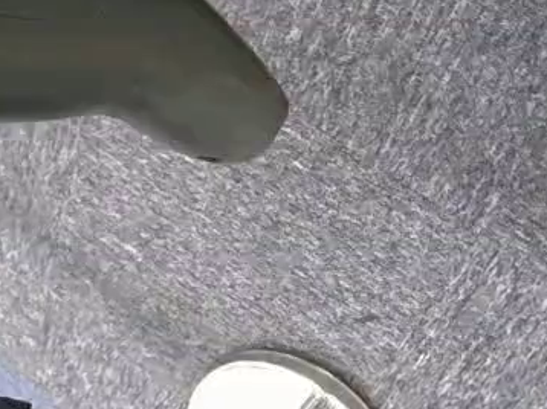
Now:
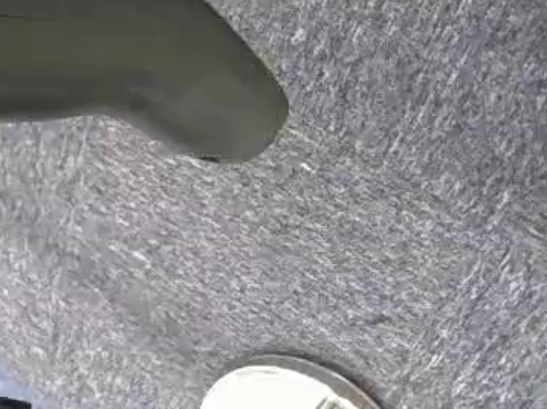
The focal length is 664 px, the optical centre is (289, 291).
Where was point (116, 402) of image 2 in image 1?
[106, 393]
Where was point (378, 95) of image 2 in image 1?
[370, 96]
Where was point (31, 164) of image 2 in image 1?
[24, 154]
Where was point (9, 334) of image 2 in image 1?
[0, 324]
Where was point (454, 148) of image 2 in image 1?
[445, 151]
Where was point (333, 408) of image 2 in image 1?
[320, 405]
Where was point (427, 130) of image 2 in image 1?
[418, 132]
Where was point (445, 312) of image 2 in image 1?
[432, 312]
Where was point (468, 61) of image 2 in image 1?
[460, 65]
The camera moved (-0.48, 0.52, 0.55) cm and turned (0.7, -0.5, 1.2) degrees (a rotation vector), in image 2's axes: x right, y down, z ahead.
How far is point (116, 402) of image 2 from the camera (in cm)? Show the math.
In image 1: (106, 393)
Lens distortion: small
Corrected for the turn = (106, 393) rotated by (-0.7, 0.5, -1.2) degrees = (114, 405)
Disparity in y = 405 - 402 = 3 px, too small to triangulate
Estimated depth ~ 108.9 cm
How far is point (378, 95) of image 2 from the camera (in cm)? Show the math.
In image 1: (370, 96)
Lens distortion: small
Corrected for the turn = (370, 96) rotated by (-0.7, 0.5, -1.2) degrees = (372, 103)
Disparity in y = 103 - 95 = 8 px, too small to triangulate
Estimated depth ~ 64.7 cm
